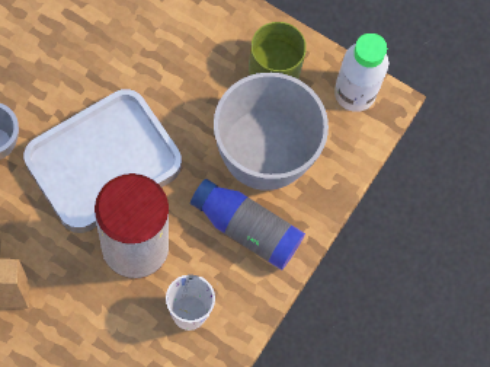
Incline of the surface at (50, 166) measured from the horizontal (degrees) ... 0
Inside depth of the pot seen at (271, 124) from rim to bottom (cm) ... 6
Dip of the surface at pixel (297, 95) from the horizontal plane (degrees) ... 81
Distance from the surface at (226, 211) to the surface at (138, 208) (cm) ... 12
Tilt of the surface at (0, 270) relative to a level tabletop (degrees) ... 0
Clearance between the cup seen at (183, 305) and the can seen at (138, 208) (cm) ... 3
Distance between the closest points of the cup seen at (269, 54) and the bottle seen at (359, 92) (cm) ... 4
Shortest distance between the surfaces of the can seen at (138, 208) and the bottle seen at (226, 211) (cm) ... 3
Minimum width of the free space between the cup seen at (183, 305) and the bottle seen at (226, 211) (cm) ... 6
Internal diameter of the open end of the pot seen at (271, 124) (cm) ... 10
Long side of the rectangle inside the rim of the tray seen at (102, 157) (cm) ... 12
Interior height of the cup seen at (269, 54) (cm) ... 4
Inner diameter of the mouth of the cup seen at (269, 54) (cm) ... 5
